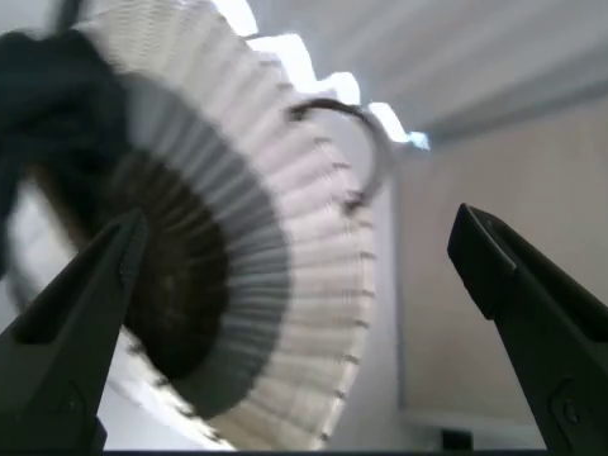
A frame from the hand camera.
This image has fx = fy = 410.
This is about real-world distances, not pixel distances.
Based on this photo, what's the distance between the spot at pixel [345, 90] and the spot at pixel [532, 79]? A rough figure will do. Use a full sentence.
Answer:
Between the spot at pixel [345, 90] and the spot at pixel [532, 79], the distance is 20 inches.
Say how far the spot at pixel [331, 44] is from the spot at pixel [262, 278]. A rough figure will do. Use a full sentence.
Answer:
Going straight from the spot at pixel [331, 44] to the spot at pixel [262, 278] covers 30 inches.
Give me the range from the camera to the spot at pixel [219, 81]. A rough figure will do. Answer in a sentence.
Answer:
The distance from the camera to the spot at pixel [219, 81] comes out to 21 inches.
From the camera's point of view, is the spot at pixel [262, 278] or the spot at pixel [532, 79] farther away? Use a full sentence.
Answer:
Between the spot at pixel [532, 79] and the spot at pixel [262, 278], the one lying at greater depth is the spot at pixel [532, 79].
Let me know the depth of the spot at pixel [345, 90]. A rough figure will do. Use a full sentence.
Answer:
The camera is separated from the spot at pixel [345, 90] by 50 inches.
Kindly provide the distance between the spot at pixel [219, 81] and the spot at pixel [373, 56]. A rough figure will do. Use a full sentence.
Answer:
The direct distance between the spot at pixel [219, 81] and the spot at pixel [373, 56] works out to 29 inches.
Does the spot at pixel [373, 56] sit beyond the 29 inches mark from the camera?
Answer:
Yes.
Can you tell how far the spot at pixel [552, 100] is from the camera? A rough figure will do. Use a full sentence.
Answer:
The photo places the spot at pixel [552, 100] at a depth of 45 inches.
